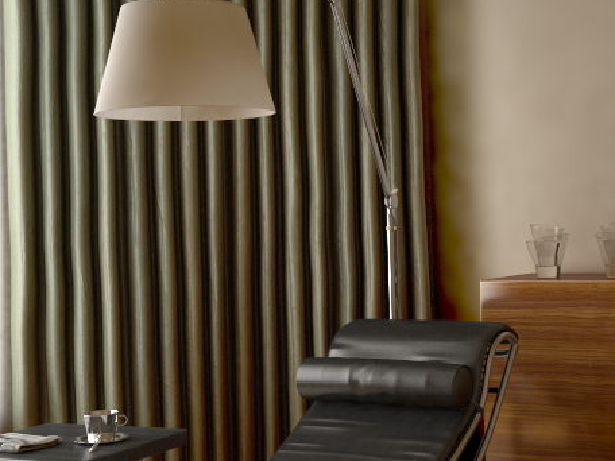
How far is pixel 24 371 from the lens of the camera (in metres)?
4.36

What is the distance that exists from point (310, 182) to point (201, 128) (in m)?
0.45

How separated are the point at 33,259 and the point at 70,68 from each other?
2.27 ft

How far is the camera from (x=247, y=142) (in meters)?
4.49

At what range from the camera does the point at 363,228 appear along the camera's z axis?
4.54m

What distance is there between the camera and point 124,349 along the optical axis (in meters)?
4.44

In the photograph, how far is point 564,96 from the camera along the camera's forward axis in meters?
4.42

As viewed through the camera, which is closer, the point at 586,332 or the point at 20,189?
the point at 586,332

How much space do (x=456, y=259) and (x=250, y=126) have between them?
968 mm

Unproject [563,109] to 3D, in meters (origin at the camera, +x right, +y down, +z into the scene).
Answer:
(0.96, -0.46, 4.42)

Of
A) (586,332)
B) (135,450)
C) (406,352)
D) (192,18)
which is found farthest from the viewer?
(586,332)

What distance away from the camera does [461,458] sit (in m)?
4.73

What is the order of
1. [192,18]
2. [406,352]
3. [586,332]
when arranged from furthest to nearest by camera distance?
[586,332], [406,352], [192,18]

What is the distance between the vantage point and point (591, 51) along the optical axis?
4.35 meters

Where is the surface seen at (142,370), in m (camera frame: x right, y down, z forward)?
(-0.58, 0.50, 4.39)

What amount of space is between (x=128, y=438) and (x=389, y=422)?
29.4 inches

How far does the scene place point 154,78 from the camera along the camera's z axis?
288 cm

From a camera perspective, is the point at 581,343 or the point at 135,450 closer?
the point at 135,450

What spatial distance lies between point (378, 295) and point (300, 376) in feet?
2.96

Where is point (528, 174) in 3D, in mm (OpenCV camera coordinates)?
(846, -215, 4522)

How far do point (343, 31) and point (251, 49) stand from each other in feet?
2.78

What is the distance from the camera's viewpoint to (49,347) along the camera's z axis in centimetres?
438

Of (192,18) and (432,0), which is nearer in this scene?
(192,18)
